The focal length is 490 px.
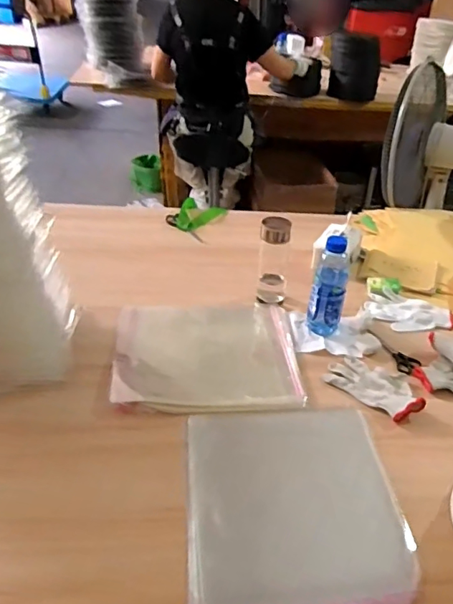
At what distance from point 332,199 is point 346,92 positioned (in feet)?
1.801

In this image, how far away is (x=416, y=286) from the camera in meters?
1.124

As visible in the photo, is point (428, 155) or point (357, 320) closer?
point (357, 320)

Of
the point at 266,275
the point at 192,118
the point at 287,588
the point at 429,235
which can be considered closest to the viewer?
the point at 287,588

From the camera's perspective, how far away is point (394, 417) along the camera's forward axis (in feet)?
2.572

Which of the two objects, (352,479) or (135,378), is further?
(135,378)

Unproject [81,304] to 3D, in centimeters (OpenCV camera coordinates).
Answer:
(-28.8, 1.1, 102.5)

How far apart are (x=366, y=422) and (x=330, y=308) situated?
0.865 ft

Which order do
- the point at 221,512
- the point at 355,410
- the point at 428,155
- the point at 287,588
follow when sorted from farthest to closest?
the point at 428,155, the point at 355,410, the point at 221,512, the point at 287,588

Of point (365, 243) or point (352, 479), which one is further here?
point (365, 243)

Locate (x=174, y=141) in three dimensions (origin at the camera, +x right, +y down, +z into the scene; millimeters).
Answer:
(-214, -686, 2276)

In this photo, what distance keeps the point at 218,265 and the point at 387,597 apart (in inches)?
33.88

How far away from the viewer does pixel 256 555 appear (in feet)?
1.975

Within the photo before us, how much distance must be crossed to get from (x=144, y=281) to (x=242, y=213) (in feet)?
1.220

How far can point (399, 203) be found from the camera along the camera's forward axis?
155.4cm

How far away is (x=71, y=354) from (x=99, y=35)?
2.193m

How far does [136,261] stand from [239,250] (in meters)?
0.259

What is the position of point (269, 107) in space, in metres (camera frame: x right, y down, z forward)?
(0.217, -0.899, 2.425)

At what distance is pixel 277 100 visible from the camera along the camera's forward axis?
99.29 inches

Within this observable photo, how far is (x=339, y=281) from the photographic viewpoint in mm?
954

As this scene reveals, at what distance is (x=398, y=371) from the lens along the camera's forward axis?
0.880 metres

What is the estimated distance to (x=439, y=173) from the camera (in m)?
1.520

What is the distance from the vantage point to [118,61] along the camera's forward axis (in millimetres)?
2662
